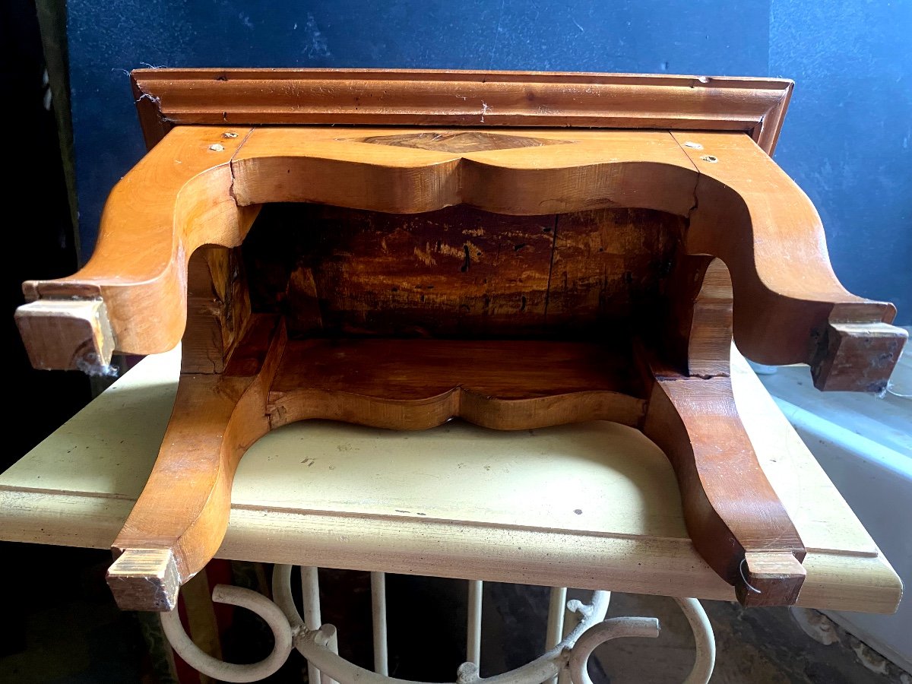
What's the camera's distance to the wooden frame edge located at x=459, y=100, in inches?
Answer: approx. 17.9 in
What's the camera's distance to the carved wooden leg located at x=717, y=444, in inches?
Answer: approx. 18.0 in
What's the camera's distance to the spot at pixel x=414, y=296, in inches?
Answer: approx. 21.7 in
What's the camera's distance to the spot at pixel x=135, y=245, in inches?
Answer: approx. 14.5 in
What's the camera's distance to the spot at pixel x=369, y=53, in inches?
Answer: approx. 24.9 in
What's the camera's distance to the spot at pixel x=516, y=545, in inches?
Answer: approx. 17.0 in
